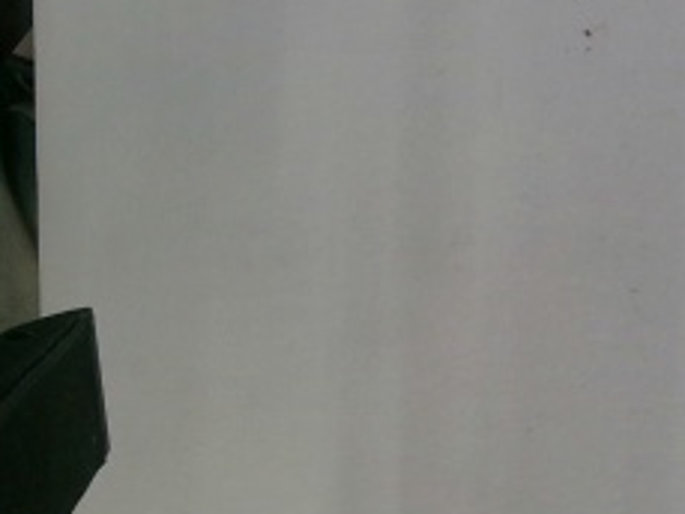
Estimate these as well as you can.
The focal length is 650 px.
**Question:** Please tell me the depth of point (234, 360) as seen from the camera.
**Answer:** In this image, the depth of point (234, 360) is roughly 22.1 centimetres.

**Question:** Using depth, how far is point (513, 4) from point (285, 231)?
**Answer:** The real-world distance between point (513, 4) and point (285, 231) is approximately 10.7 centimetres.

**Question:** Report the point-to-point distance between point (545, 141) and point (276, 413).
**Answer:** distance from point (545, 141) to point (276, 413) is roughly 12.9 centimetres

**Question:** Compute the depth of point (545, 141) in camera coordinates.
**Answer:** Looking through the camera, point (545, 141) is about 21.9 centimetres away.

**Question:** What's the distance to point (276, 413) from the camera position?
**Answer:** The image puts point (276, 413) at a depth of 21.9 centimetres.

